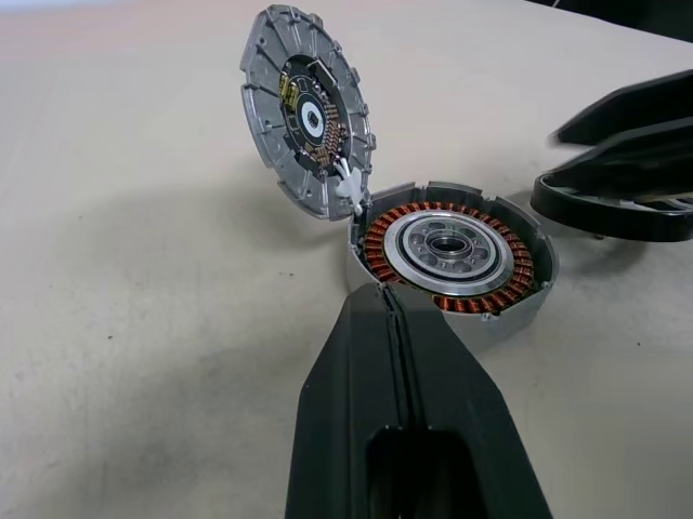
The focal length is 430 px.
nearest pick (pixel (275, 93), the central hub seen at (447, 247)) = Pixel (275, 93).
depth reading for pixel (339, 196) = 7 in.
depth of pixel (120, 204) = 10 in.
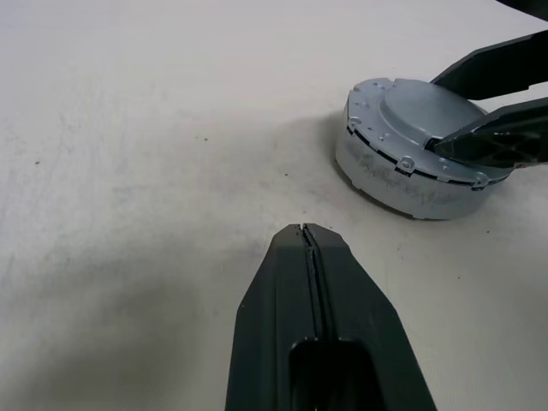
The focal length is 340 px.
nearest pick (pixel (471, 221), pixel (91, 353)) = Pixel (91, 353).
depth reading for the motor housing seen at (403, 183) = 6 in.
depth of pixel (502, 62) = 7 in.
